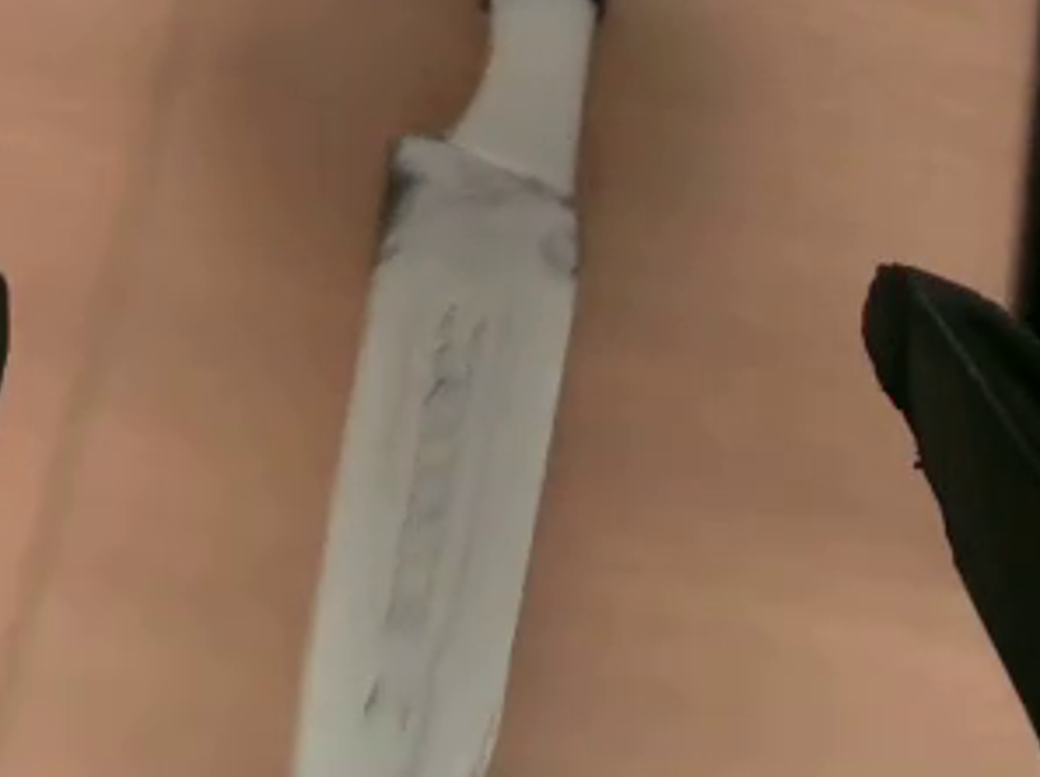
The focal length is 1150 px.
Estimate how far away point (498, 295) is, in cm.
22.1
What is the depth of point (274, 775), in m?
0.23
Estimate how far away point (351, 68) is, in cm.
25.2
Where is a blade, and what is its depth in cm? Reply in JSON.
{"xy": [453, 400], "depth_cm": 21.7}
